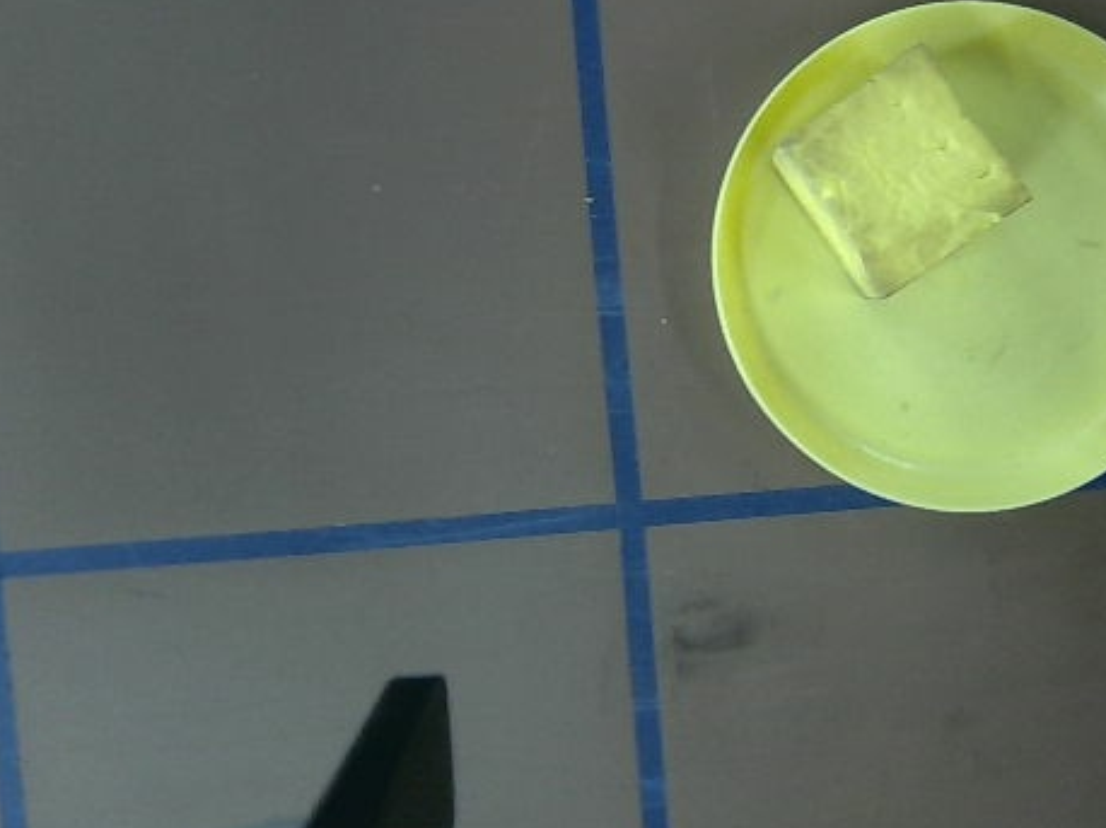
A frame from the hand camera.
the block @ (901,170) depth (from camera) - 36cm
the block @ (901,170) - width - 6cm
